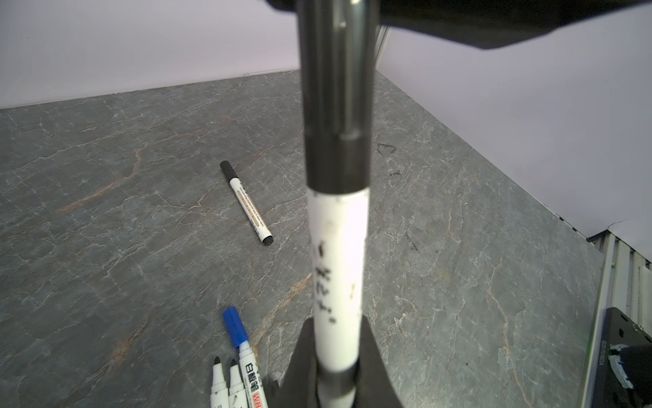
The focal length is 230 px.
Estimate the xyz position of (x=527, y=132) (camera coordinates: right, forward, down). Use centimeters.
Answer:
(44.0, 51.2, -14.3)

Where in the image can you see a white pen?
[337,264]

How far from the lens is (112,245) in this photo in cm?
24.6

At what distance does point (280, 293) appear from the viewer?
259mm

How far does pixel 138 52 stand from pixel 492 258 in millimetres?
652

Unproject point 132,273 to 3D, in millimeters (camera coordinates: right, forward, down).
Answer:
(-203, 236, 70)

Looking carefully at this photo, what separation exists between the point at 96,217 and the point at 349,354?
1.099 feet

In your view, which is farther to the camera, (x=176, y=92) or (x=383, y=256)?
(x=176, y=92)

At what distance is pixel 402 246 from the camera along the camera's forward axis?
0.338 metres

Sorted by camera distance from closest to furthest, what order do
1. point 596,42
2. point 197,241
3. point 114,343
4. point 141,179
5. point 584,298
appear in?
1. point 114,343
2. point 197,241
3. point 141,179
4. point 584,298
5. point 596,42

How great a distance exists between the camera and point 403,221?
36.5 centimetres

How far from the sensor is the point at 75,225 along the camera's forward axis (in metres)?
0.247

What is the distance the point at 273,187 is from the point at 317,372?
295mm

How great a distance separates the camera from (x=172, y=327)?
0.219 m

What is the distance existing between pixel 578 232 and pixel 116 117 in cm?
90.5

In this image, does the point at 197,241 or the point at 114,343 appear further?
the point at 197,241

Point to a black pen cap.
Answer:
[335, 106]

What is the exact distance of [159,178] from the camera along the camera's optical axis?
0.992ft

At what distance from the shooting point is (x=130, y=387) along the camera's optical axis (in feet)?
0.623
